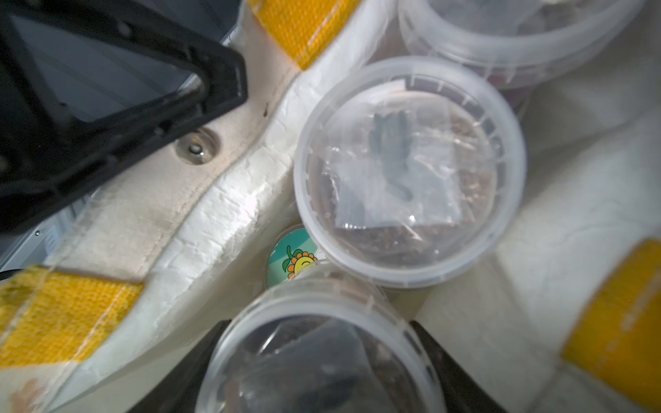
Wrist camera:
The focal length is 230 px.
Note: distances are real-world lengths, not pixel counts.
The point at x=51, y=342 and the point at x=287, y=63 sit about 0.143 m from each other.
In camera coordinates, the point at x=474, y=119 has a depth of 0.066 m.
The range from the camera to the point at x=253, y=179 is 0.110 m.
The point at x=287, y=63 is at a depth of 0.094 m.
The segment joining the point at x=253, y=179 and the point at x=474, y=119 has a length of 0.088 m.
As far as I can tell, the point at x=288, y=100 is 0.098 m from the camera.
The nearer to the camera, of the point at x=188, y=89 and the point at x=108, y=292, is the point at x=188, y=89.
